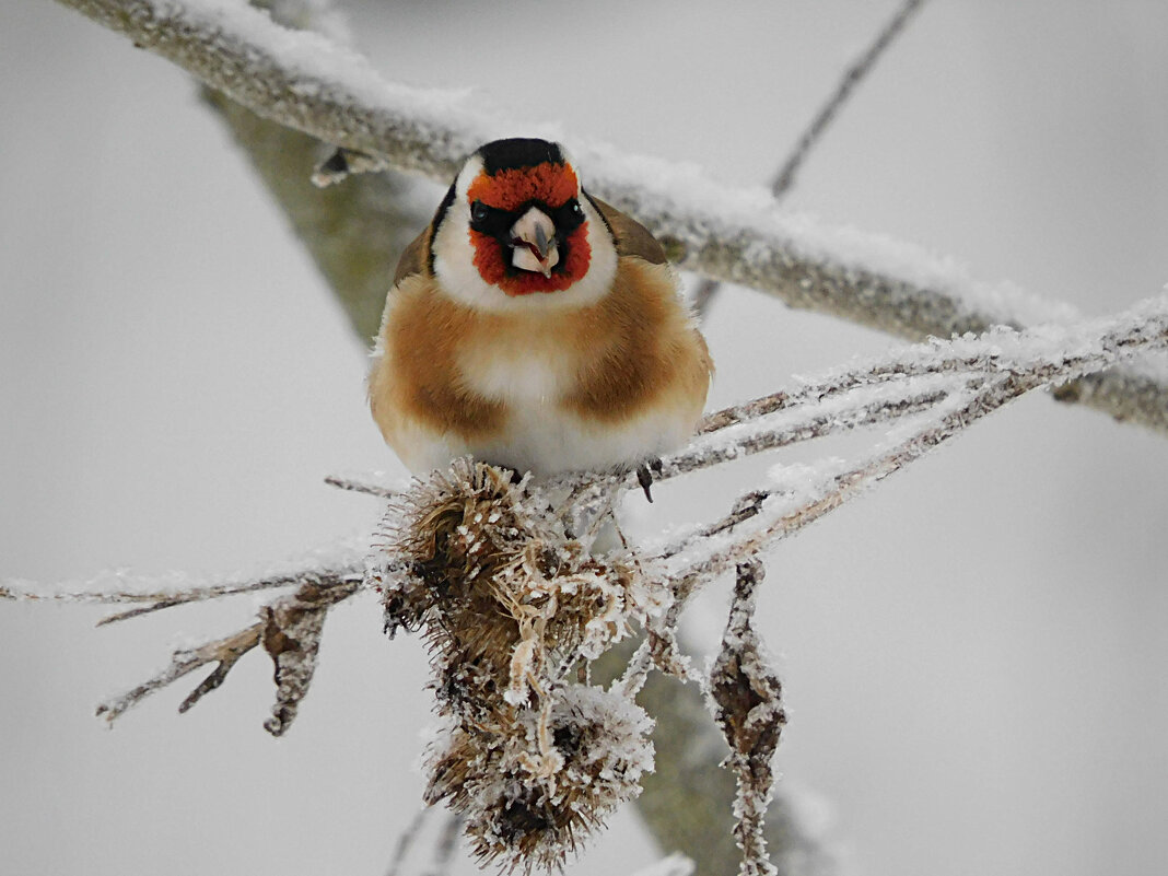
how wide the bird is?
2.6 inches wide.

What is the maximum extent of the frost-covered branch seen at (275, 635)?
It's about 2.0 inches long.

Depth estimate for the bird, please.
The depth is 13.5 inches.

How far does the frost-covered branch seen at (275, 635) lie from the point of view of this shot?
It's roughly 11.9 inches from the lens.

